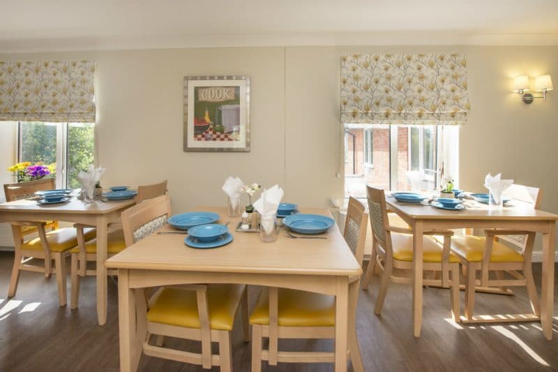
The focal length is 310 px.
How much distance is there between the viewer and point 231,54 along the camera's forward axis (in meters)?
3.31

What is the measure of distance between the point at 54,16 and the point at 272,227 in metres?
2.97

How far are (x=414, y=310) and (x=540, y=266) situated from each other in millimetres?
2179

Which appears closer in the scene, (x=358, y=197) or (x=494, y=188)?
(x=494, y=188)

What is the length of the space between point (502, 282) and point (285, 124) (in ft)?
7.52

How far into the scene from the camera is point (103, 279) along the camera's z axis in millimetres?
2172

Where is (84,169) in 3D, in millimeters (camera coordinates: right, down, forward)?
(-2258, -194, 3625)

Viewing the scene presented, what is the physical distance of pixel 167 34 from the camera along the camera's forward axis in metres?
3.29

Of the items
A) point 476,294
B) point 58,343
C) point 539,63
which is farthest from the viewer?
point 539,63

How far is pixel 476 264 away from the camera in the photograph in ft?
6.98

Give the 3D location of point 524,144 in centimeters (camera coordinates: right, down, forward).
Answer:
(257, -44, 328)

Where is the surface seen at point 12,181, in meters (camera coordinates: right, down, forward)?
(-3.14, -0.05, 3.69)

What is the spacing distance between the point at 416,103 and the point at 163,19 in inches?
102

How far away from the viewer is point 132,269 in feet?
4.24

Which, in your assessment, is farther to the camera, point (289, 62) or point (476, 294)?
point (289, 62)

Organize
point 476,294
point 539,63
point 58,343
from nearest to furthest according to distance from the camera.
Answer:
point 58,343 → point 476,294 → point 539,63

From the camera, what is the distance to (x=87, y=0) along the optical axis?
2.53 meters

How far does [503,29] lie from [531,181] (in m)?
1.58

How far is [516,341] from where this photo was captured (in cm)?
195

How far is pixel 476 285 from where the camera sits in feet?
7.13

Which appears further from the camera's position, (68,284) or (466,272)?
(68,284)

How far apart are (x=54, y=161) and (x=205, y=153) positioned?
6.08 feet

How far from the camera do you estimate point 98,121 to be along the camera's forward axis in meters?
3.44
